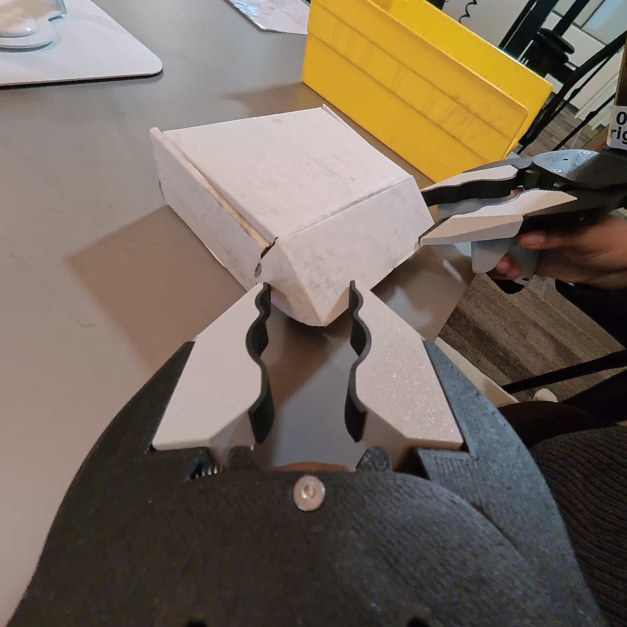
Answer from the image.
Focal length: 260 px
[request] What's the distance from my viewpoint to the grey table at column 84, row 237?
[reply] 17 cm.
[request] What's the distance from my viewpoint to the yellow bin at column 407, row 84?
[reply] 30 cm.
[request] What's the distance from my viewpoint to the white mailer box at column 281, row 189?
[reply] 16 cm.
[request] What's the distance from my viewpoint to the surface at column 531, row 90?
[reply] 37 cm.
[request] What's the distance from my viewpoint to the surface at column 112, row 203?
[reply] 19 cm.
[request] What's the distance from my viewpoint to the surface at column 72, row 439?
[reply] 12 cm.
